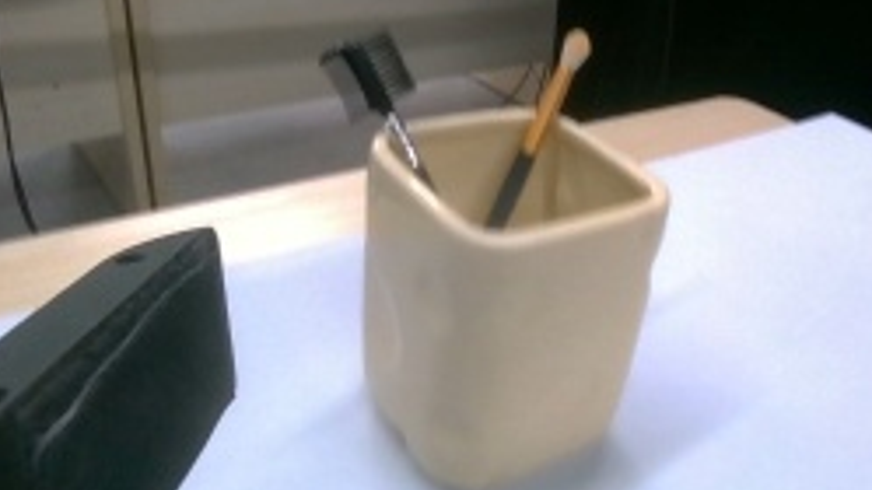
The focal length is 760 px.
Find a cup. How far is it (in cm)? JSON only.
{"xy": [509, 295], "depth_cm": 21.4}
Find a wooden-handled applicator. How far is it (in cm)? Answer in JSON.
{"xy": [544, 120], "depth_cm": 28.3}
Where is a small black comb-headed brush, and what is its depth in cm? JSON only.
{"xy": [365, 82], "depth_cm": 24.9}
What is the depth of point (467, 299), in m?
0.218
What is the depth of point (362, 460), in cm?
27.2
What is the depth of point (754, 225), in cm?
45.9
